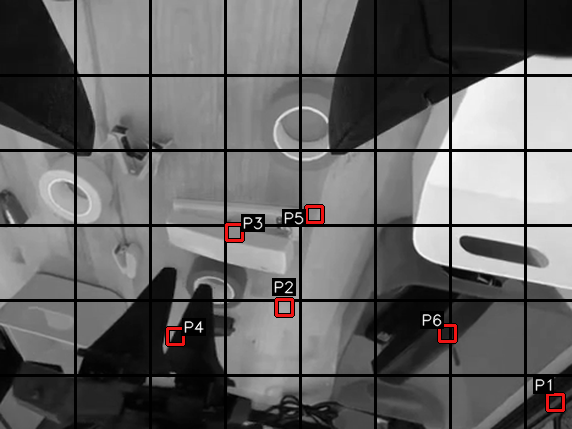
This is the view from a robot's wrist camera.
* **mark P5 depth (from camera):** 356 millimetres
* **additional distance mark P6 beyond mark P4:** 54 millimetres
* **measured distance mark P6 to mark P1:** 212 millimetres
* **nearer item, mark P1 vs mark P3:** Mark P3
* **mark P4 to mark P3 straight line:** 95 millimetres
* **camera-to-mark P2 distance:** 445 millimetres
